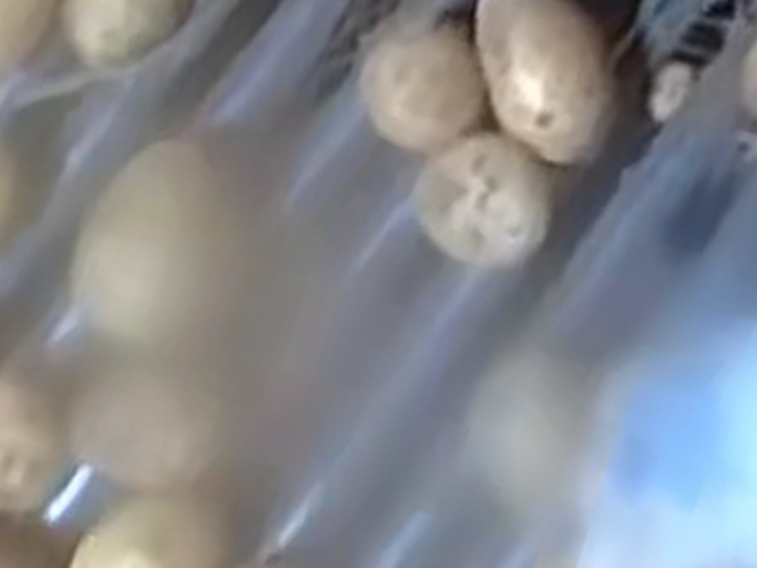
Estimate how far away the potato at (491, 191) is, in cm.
54.1
